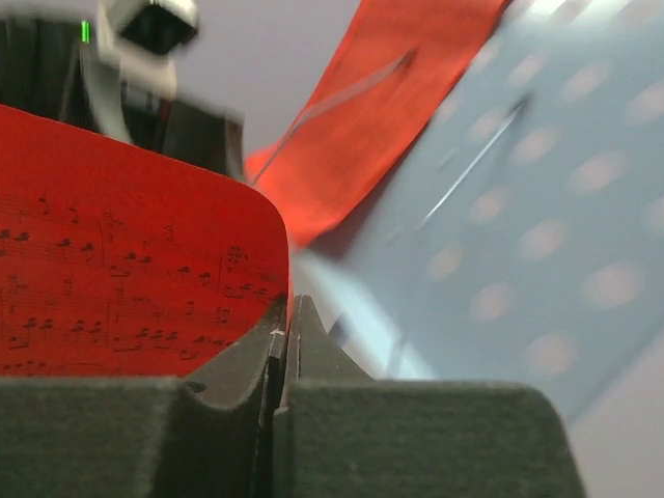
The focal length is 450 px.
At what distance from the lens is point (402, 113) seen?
1.194ft

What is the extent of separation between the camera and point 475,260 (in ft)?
0.90

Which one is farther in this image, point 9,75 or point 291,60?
point 291,60

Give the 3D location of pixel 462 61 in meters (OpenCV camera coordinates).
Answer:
(0.096, -0.138, 0.335)

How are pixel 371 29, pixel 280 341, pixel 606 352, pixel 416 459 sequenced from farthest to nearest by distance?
1. pixel 371 29
2. pixel 606 352
3. pixel 280 341
4. pixel 416 459

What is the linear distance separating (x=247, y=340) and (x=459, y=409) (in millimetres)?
72

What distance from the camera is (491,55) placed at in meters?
0.32

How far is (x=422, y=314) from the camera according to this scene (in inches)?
11.41

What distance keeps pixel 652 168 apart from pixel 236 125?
0.26 meters

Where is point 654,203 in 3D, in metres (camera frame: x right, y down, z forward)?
(0.146, -0.021, 0.210)

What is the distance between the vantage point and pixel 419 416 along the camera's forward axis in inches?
1.28

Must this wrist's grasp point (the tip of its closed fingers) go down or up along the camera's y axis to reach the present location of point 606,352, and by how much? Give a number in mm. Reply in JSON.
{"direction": "down", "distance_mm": 28}

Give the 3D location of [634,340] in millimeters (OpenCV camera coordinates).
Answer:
(129, 39, 198)

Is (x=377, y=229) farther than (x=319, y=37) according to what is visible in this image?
No

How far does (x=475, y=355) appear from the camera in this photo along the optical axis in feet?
0.84

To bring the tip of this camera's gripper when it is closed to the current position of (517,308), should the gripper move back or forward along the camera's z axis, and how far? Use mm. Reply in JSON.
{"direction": "forward", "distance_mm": 96}

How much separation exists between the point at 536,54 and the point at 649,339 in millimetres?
185

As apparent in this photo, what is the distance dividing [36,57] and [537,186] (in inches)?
12.59

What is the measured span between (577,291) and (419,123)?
0.576 ft

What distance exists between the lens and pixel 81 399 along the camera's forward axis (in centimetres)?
3.2

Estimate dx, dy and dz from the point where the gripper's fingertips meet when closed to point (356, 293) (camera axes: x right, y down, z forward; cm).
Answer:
(3.0, 1.4, 18.2)

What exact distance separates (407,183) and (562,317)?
148 millimetres

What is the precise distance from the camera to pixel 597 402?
0.668 feet

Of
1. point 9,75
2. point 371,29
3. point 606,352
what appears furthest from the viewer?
point 371,29

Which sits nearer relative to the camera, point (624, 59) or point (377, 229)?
point (624, 59)

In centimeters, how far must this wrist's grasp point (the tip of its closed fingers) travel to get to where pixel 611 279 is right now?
15.6

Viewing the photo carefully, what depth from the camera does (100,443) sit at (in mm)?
30
